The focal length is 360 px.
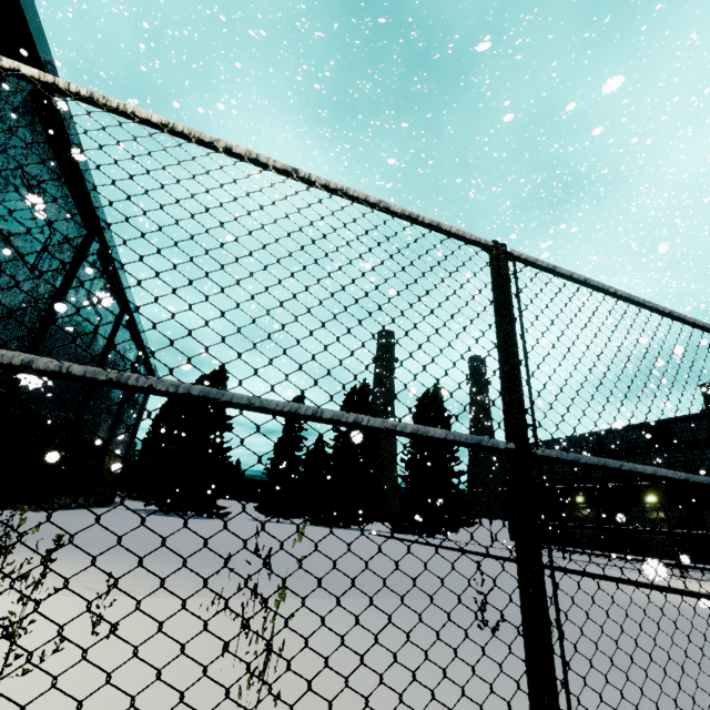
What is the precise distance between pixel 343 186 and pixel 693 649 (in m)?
5.35

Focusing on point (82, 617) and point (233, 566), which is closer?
point (82, 617)

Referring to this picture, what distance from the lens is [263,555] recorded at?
28.6ft

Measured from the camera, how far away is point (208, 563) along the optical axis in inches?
270

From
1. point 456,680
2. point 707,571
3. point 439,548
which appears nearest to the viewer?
point 456,680

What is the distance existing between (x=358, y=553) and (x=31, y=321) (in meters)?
19.4

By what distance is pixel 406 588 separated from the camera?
242 inches

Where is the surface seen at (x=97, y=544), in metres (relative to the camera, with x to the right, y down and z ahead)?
(-5.83, 4.27, 8.02)

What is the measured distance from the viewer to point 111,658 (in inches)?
84.3

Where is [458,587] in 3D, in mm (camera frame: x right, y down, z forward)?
(1957, 4386, 6699)

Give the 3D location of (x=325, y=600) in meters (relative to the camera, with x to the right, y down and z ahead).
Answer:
(-0.33, 2.79, 4.04)

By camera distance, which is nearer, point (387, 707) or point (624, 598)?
point (387, 707)

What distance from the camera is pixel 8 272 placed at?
15.4 metres

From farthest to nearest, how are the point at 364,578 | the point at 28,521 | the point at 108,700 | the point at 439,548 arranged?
1. the point at 439,548
2. the point at 28,521
3. the point at 364,578
4. the point at 108,700

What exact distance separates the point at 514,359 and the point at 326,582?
17.6ft

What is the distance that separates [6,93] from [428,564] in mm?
20798

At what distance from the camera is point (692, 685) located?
256cm

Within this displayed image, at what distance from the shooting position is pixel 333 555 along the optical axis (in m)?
10.1

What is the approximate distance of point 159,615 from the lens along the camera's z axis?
3004 mm

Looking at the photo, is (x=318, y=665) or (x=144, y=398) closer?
(x=318, y=665)

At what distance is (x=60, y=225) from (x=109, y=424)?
22.6 metres

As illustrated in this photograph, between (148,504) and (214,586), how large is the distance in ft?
130

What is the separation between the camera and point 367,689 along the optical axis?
2053mm
